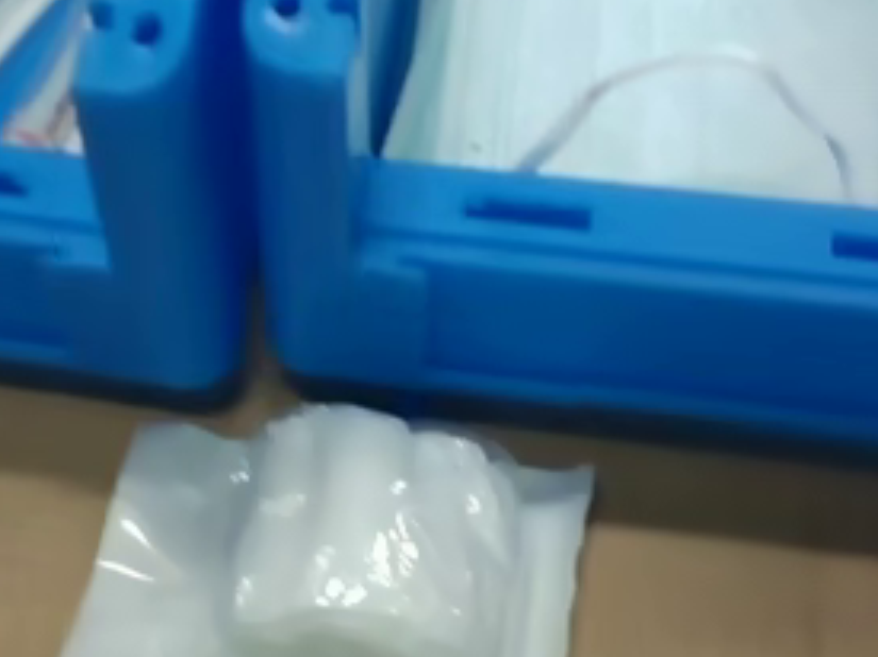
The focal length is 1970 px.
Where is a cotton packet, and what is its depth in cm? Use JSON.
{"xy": [330, 597], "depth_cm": 31.3}
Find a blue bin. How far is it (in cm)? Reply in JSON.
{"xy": [857, 326], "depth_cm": 32.2}
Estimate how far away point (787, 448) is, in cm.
36.7
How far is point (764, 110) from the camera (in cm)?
38.9
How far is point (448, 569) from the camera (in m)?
0.32
